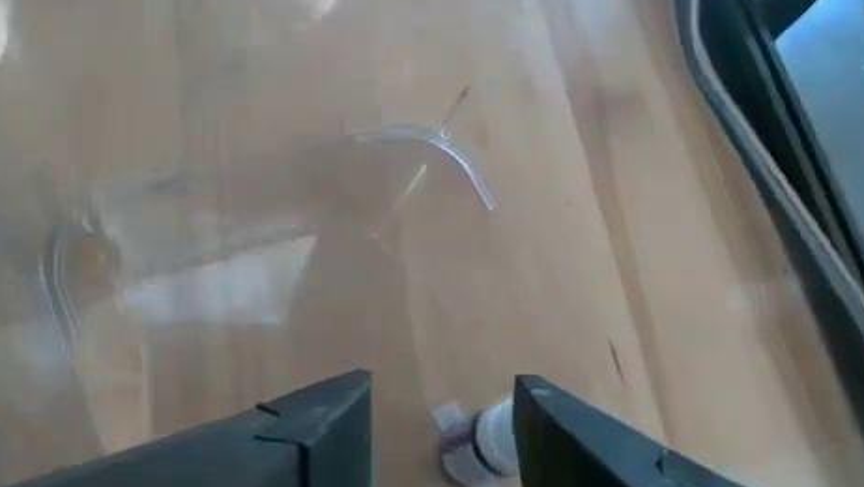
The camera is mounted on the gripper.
How do I get my jaws over to the small pale bottle seen at (479, 446)? Need all three directions.
right: 1.4 cm, down: 4.6 cm, forward: 5.0 cm
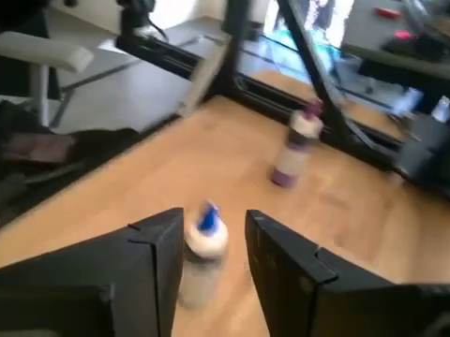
How do I get my jaws over to the blue-tipped bottle seen at (201, 255)? Need all three directions.
left: 0.3 cm, down: 7.8 cm, forward: 8.5 cm
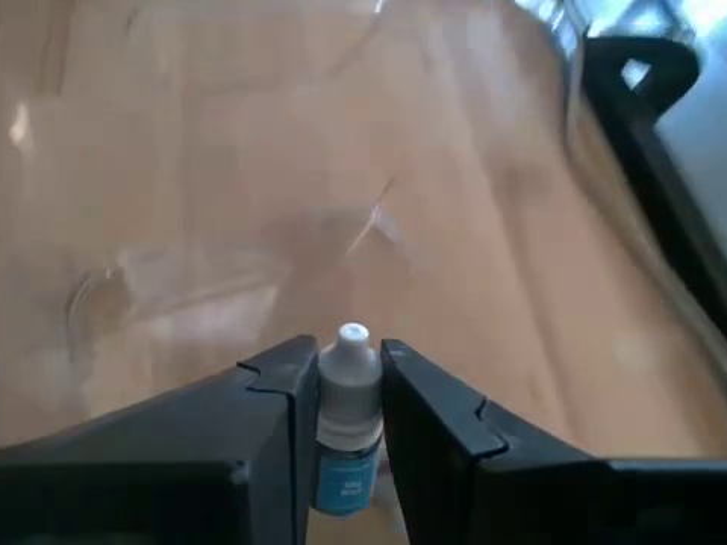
How do I get my jaws over to the blue label seen at (346, 482)? Need all three directions.
left: 0.2 cm, down: 1.9 cm, back: 1.8 cm
